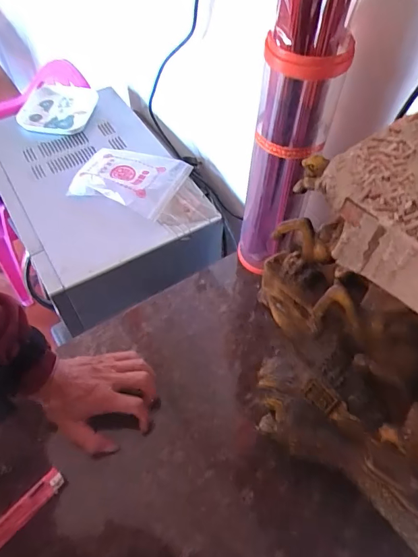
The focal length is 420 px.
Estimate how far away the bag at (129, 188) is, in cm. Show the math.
Opposite edges: (82, 165), (176, 193)
Physical size ≈ 17.6 cm
Size in pixels = sqrt((176 - 82)^2 + (193 - 165)^2) = 98 px
Depth = focal length * physical size / size in pixels = 420 * 17.6 / 98 = 75.4 cm
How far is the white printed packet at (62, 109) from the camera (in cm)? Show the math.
Opposite edges: (23, 104), (92, 113)
Physical size ≈ 14.8 cm
Size in pixels = sqrt((92 - 23)^2 + (113 - 104)^2) = 70 px
Depth = focal length * physical size / size in pixels = 420 * 14.8 / 70 = 88.8 cm
